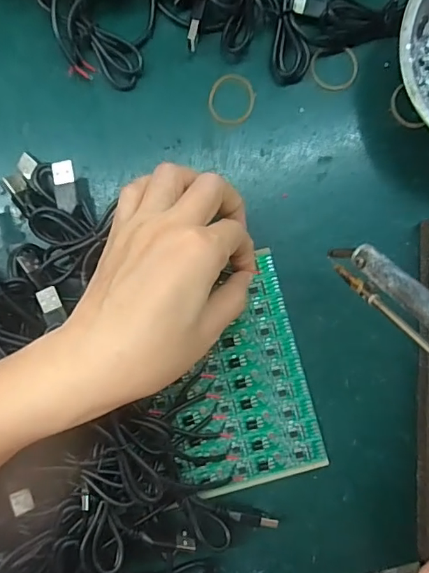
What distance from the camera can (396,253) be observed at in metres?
0.31

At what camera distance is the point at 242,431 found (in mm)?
304

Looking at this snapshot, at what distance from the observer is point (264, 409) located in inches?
12.03

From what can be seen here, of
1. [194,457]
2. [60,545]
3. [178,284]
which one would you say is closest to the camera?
[178,284]

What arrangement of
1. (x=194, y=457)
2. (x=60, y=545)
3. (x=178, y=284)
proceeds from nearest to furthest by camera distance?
(x=178, y=284)
(x=60, y=545)
(x=194, y=457)

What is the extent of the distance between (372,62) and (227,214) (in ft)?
0.47

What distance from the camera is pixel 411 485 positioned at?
0.31 meters

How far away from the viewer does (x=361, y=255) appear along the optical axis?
24.3 centimetres

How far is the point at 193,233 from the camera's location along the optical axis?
23.1 centimetres

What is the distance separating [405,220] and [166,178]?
6.24 inches

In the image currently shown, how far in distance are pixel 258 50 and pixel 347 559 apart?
330 mm

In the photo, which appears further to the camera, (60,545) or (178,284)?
(60,545)

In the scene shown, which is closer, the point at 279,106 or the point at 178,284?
the point at 178,284

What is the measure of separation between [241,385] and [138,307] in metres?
0.11

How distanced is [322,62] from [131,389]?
23.8 centimetres

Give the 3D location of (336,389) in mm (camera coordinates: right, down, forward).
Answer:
(79, 67, 311)

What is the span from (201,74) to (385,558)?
1.084ft

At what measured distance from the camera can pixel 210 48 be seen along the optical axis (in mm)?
318

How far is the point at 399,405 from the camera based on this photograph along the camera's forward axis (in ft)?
1.02

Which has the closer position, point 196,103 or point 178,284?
point 178,284

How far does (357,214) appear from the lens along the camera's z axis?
31.4cm

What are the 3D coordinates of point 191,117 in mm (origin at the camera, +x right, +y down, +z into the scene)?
(-15, -108, 315)

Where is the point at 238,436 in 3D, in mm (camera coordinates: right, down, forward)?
(15, 95, 304)
